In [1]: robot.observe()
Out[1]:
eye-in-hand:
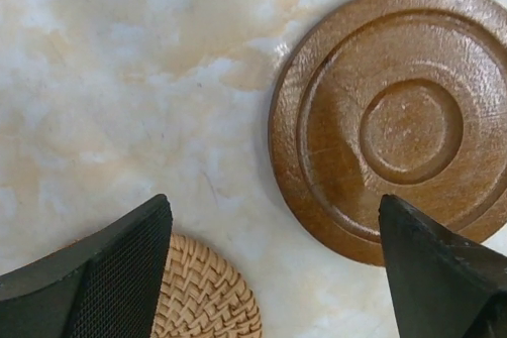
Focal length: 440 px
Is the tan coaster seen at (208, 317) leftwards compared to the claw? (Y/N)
Y.

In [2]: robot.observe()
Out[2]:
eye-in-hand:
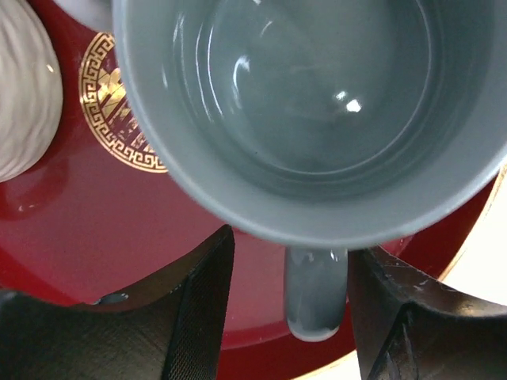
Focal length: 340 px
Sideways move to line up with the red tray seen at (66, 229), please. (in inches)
Left 4.6 inches.

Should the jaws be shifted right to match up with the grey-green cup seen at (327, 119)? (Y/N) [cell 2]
Y.

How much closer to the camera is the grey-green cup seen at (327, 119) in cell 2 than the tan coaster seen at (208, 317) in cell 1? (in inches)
2.7 inches.

